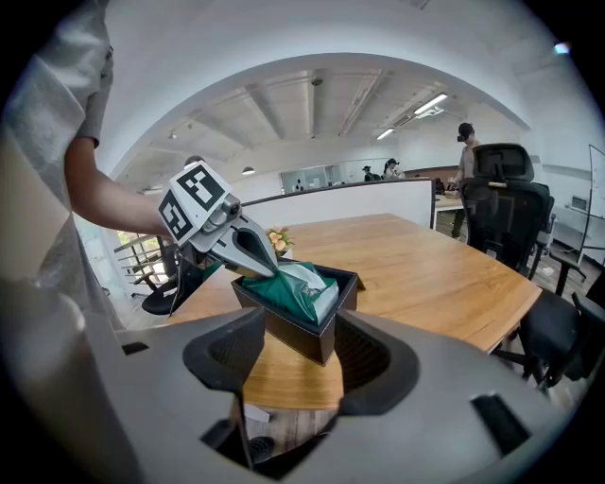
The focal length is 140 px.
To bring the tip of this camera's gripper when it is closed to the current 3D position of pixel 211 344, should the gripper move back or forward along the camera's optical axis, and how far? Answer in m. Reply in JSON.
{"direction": "back", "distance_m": 0.054}

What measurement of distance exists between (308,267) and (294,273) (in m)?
0.033

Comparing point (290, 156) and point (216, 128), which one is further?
point (290, 156)

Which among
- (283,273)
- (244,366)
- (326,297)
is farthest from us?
(283,273)

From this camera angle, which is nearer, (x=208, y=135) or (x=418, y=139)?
(x=208, y=135)

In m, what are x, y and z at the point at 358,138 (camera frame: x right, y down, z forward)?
(2.302, -4.224, 5.054)

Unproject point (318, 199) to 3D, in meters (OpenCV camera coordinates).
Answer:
(0.111, -0.303, 1.077)

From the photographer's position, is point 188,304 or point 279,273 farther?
point 188,304

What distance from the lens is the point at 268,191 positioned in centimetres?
571.9

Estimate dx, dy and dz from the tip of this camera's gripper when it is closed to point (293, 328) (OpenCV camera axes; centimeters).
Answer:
(-0.7, 6.5, 6.4)

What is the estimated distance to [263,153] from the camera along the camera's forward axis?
17.309 ft

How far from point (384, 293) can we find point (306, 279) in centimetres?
20.5

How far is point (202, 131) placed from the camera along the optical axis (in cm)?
316.8

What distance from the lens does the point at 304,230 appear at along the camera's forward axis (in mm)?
948

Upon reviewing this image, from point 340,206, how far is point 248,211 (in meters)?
0.759

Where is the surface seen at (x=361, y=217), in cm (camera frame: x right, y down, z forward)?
(42.9, -15.9, 101.4)

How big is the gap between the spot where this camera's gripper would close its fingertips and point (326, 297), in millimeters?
100

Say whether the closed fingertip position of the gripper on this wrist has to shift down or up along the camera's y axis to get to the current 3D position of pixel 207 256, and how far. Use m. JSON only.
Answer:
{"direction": "up", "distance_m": 0.024}

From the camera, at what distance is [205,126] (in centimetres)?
292.5

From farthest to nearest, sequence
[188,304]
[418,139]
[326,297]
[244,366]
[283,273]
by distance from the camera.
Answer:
[418,139], [188,304], [283,273], [326,297], [244,366]

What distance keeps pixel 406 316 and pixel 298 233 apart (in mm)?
745

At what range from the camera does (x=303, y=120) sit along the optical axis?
438.2 cm

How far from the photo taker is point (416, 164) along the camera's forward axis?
4.611 metres

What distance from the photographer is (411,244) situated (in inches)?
19.15

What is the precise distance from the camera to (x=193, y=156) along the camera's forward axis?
2512 mm

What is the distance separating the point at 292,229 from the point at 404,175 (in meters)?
7.194

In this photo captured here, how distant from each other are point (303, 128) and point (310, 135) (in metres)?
0.406
